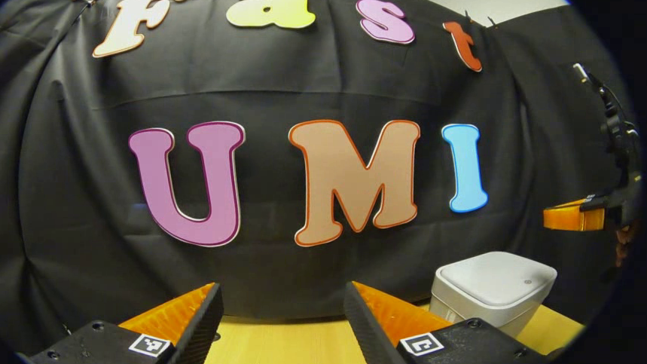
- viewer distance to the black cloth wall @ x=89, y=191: 39.0 cm
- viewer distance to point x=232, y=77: 46.5 cm
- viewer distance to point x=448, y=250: 56.2 cm
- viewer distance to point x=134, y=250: 45.1 cm
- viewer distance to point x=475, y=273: 32.7 cm
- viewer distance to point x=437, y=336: 6.7 cm
